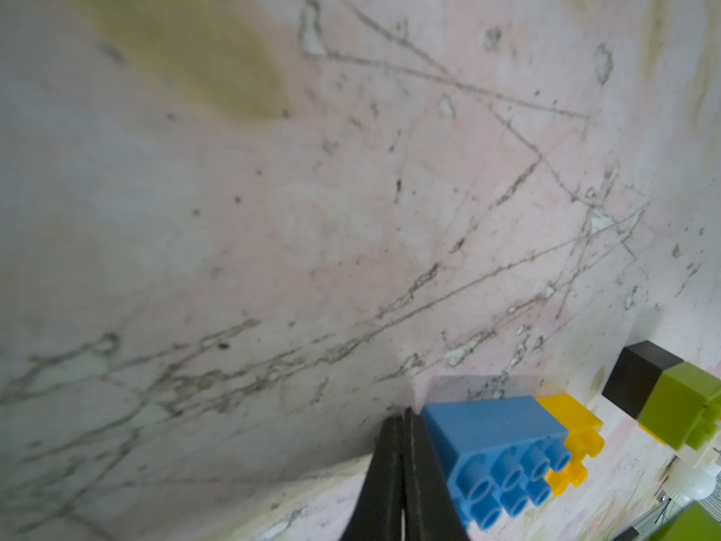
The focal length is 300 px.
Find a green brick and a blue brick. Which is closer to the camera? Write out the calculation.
Green brick: at (687, 402), depth: about 14.5 cm
Blue brick: at (498, 440), depth: about 9.4 cm
Comparison: 9.4 < 14.5
Closer to the camera: blue brick
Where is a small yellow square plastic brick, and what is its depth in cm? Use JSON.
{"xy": [582, 423], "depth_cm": 13.2}
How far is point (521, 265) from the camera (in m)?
0.098
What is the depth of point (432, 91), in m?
0.063
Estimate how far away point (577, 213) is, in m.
0.102
